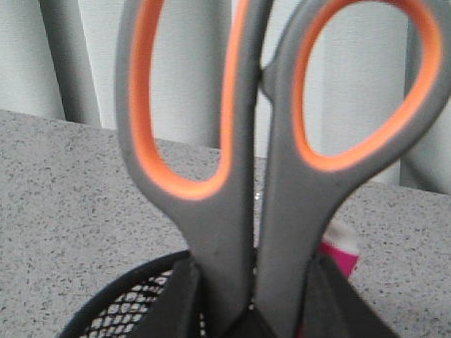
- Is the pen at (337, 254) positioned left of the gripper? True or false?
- False.
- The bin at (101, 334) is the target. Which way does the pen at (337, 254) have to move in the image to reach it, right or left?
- Left.
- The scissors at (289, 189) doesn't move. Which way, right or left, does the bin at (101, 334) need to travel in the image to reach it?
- Right.
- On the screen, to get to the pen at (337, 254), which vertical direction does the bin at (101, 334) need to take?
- Up.
